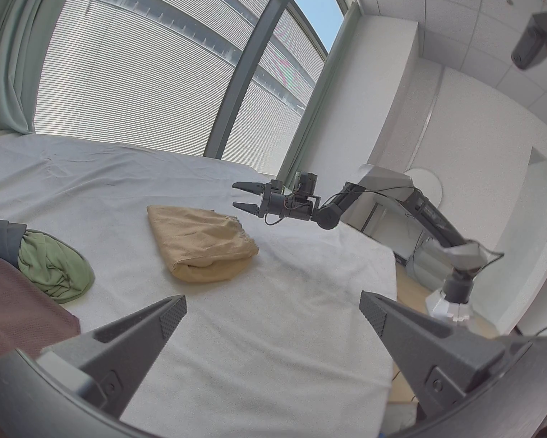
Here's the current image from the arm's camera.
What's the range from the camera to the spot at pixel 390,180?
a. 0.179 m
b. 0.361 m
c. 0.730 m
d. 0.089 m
b

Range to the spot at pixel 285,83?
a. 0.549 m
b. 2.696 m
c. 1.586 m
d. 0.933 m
c

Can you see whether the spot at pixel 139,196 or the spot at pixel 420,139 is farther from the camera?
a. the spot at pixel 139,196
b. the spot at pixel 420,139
b

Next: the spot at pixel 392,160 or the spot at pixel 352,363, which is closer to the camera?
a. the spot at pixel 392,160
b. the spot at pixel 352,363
b

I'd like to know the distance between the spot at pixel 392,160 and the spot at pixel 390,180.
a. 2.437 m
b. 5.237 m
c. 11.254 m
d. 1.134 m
a

